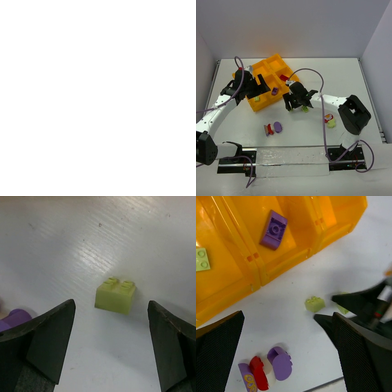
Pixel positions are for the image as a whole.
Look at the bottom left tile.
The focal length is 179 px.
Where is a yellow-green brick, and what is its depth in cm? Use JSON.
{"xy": [114, 294], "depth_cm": 15.5}
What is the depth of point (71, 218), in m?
0.178
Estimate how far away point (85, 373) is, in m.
0.225
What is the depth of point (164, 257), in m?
0.168
